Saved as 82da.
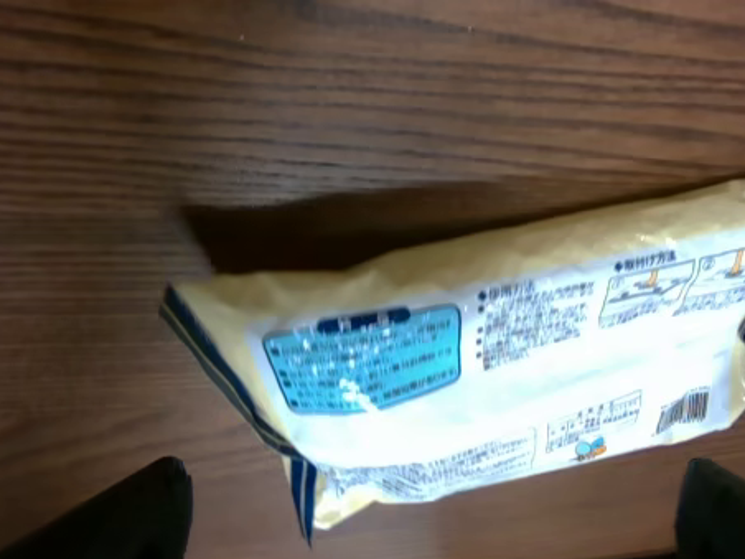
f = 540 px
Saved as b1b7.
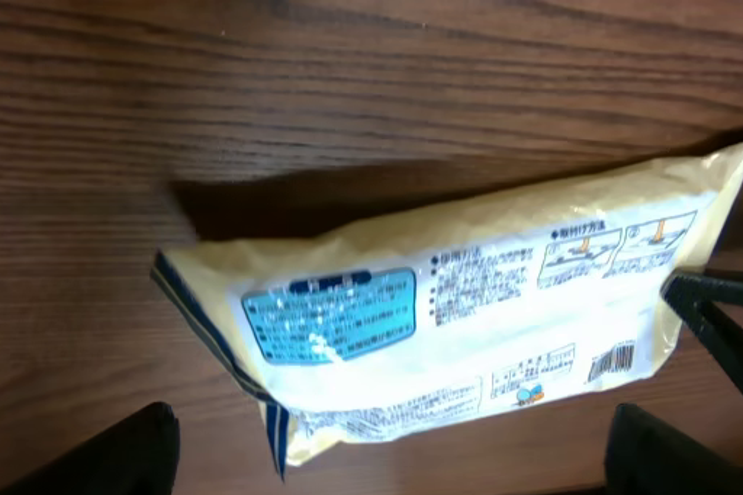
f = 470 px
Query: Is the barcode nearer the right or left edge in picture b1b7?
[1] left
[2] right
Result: [2]
